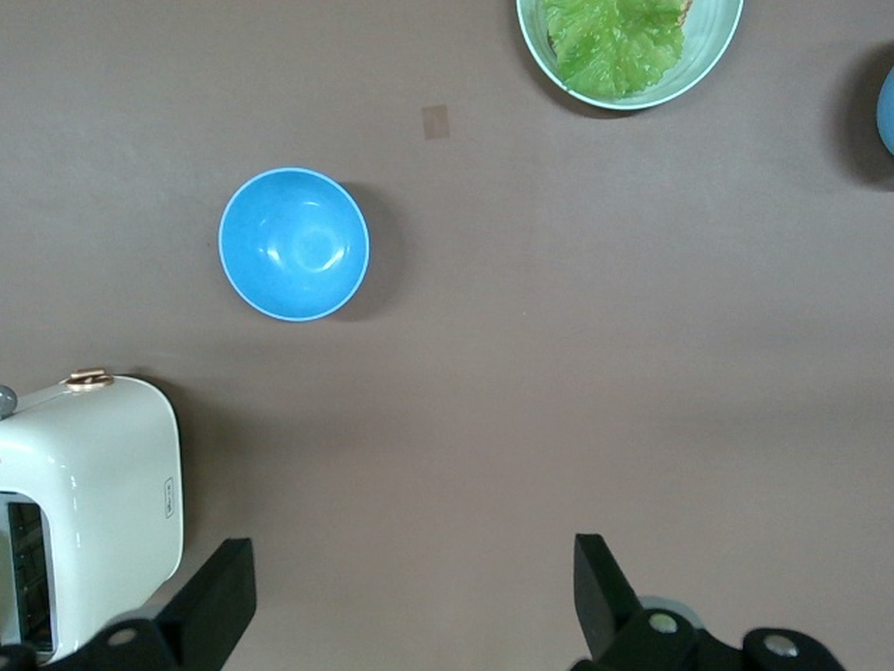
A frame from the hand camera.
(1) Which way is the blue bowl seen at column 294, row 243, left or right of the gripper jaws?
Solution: left
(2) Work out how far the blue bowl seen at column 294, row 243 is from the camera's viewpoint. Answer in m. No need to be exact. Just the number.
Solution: 0.53
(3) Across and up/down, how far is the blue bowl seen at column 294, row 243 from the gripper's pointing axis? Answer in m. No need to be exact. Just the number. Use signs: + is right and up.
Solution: [-0.14, 0.12]
